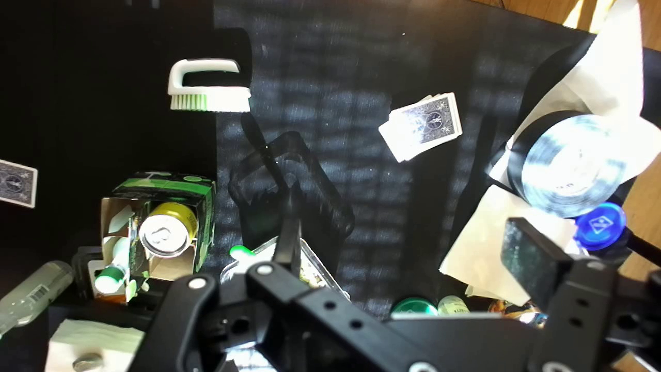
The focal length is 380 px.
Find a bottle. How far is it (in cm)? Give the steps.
Position in the image: (26, 301)
Opposite edges: (20, 283), (42, 310)
Size in the image = √((42 - 20)² + (310 - 283)²) = 35 px
Actual size ≈ 4.9 cm
Depth = focal length · actual size / size in the image = 380 · 4.9 / 35 = 53.2 cm
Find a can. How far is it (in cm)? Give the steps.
Position in the image: (168, 228)
Opposite edges: (153, 253), (185, 205)
Size in the image = √((185 - 153)² + (253 - 205)²) = 58 px
Actual size ≈ 6.6 cm
Depth = focal length · actual size / size in the image = 380 · 6.6 / 58 = 43.2 cm
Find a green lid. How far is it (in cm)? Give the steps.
Position in the image: (416, 305)
Opposite edges: (396, 305), (435, 306)
Size in the image = √((435 - 396)² + (306 - 305)²) = 39 px
Actual size ≈ 6.8 cm
Depth = focal length · actual size / size in the image = 380 · 6.8 / 39 = 66.3 cm
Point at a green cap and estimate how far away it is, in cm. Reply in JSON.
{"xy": [109, 280], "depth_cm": 43.6}
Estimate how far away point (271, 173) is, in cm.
58.3
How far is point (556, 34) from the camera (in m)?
0.549
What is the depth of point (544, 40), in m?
0.550
